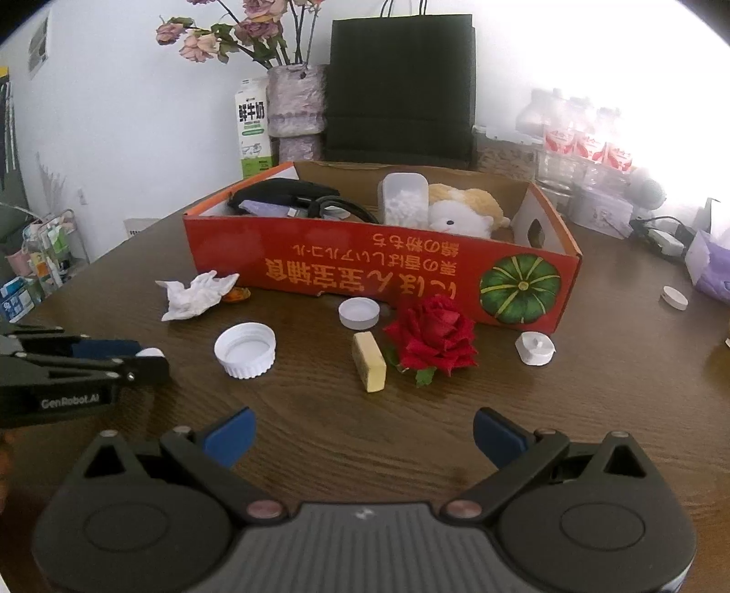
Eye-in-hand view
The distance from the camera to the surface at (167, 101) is 70.3 centimeters.
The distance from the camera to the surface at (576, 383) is 20.2 centimeters.
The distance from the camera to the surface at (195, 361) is 22.4 centimeters.
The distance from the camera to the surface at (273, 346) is 21.3 centimeters.
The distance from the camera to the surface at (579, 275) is 32.3 centimeters.
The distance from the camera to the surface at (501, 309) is 23.7 centimeters.
